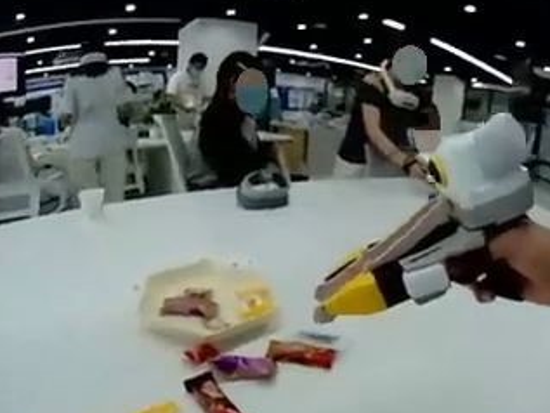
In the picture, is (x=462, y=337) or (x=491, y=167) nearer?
(x=491, y=167)

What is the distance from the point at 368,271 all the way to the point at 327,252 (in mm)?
497

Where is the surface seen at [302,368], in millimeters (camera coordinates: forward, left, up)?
(413, -34, -194)

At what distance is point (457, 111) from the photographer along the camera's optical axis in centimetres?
564.7

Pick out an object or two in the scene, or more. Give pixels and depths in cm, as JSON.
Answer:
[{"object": "paper cup", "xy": [92, 202], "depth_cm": 91.3}]

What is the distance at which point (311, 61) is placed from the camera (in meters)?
5.722

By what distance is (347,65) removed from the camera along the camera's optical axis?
5.638 m

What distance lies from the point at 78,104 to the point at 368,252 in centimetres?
234.3

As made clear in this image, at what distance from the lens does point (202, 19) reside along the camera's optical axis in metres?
5.342

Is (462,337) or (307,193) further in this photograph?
(307,193)

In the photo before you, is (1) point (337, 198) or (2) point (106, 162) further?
(2) point (106, 162)

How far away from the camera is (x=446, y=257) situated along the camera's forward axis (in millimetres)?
242

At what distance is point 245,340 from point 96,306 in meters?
0.255

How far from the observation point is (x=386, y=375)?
0.401 m

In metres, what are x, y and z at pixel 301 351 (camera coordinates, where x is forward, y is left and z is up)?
(0.430, -0.033, -0.178)

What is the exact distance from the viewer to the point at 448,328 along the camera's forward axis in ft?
1.653

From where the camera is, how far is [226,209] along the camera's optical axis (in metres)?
1.042

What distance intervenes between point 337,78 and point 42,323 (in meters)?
5.893
